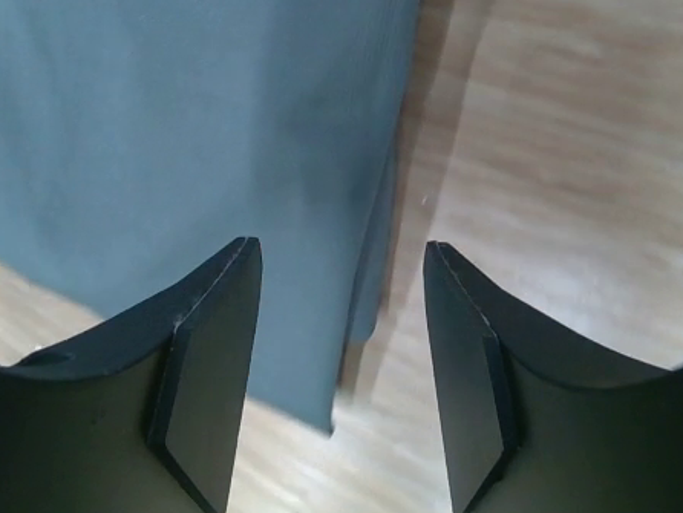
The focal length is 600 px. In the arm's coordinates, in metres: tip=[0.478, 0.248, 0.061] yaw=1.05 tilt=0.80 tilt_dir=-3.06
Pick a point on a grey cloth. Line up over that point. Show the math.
Grey cloth: pixel (155, 8)
Spot straight below the gripper: (412, 209)
Error right in the image ≈ -0.082 m
Error up in the image ≈ 0.060 m
Image right, in the arm's axes = (cos(yaw), sin(yaw)) = (cos(1.05), sin(1.05)) = (0.498, 0.867)
Image up, in the arm's axes = (-sin(yaw), cos(yaw)) = (-0.867, 0.498)
Move = error right * image right + error up * image up = -0.082 * (0.498, 0.867) + 0.060 * (-0.867, 0.498) = (-0.093, -0.041) m
Target = tip + move = (0.478, 0.248) + (-0.093, -0.041) = (0.385, 0.207) m
Length of the move = sqrt((-0.093)^2 + (-0.041)^2) = 0.102 m
Lined up before moving (within 0.02 m)? 0.102 >= 0.02, so no
